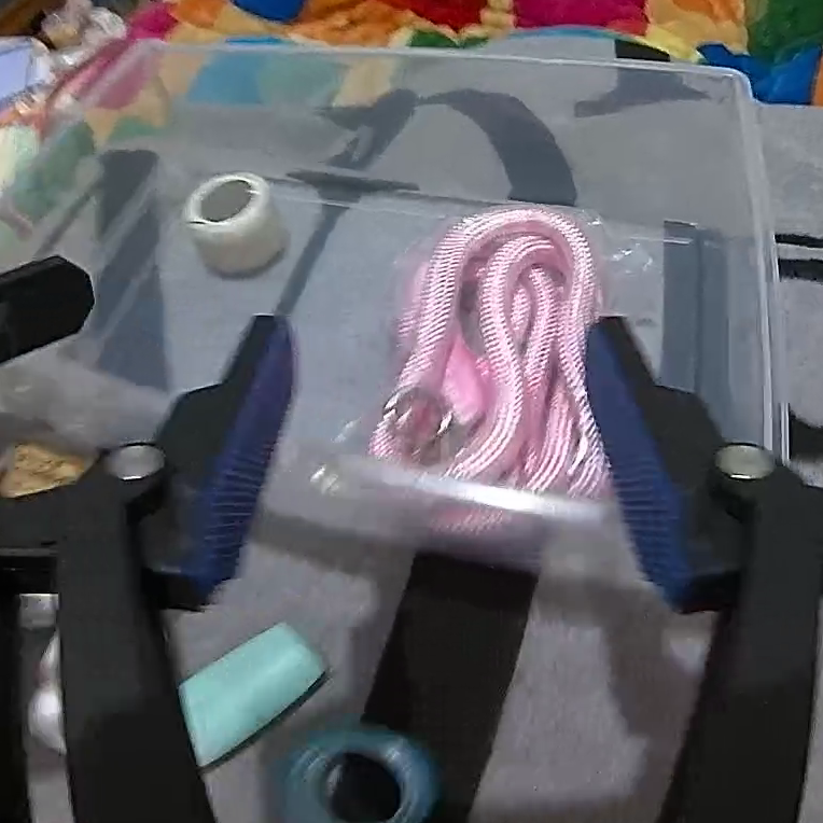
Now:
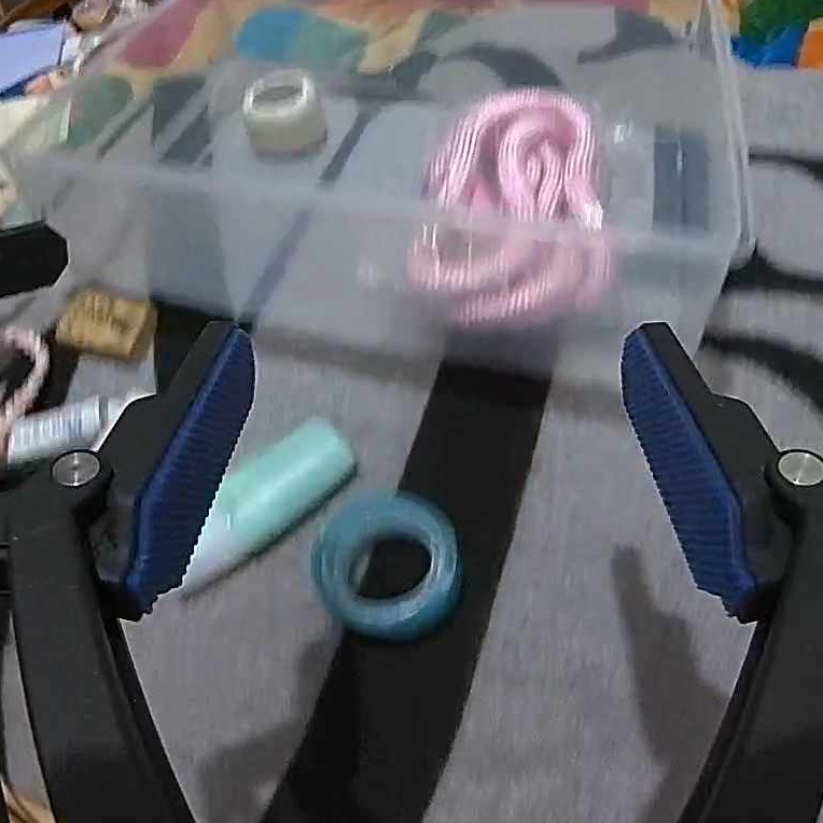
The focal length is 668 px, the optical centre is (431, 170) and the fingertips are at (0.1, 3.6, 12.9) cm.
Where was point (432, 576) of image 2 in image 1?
[404, 807]
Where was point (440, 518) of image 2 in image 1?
[411, 745]
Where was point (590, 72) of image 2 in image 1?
[589, 128]
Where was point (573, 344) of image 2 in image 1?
[563, 535]
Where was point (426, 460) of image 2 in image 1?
[395, 679]
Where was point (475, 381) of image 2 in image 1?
[453, 578]
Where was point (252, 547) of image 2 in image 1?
[221, 752]
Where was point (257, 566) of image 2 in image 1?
[228, 768]
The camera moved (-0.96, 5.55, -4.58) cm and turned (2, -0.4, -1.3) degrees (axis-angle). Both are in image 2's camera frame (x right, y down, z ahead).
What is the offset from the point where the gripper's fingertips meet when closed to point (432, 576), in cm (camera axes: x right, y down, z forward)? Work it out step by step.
Same point in image 1: (404, 807)
Lens distortion: too large to triangulate
Depth by eye ≈ 14.7 cm
Right of the camera ≈ 0.0 cm
Down from the camera ≈ 10.3 cm
Offset = (right, down, depth) − fingertips = (0.0, 10.3, 14.7) − (0.1, 3.6, 12.9) = (-0.1, 6.7, 1.8) cm
Would the fingertips close on that exact spot? no
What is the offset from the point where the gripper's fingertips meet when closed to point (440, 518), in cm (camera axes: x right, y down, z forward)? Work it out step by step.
Same point in image 1: (411, 745)
Lens distortion: too large to triangulate
Depth by eye ≈ 16.0 cm
Right of the camera ≈ 0.2 cm
Down from the camera ≈ 9.3 cm
Offset = (right, down, depth) − fingertips = (0.2, 9.3, 16.0) − (0.1, 3.6, 12.9) = (0.1, 5.7, 3.1) cm
Would the fingertips close on that exact spot? no
